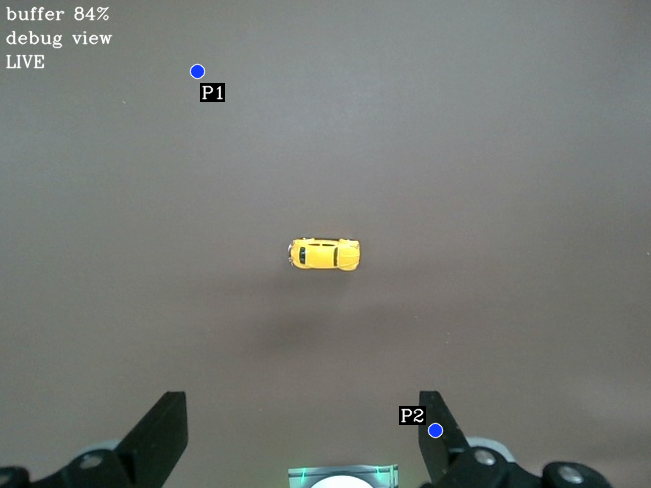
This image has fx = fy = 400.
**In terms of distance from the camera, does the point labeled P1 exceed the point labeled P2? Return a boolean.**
True

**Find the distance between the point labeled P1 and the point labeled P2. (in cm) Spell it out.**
Sixty centimetres.

